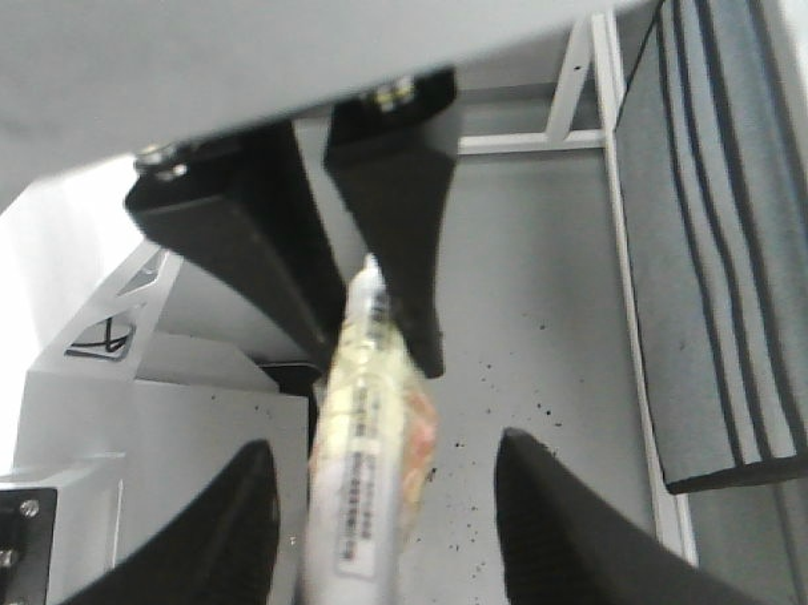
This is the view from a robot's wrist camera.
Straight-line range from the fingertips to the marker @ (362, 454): 0.015 metres.
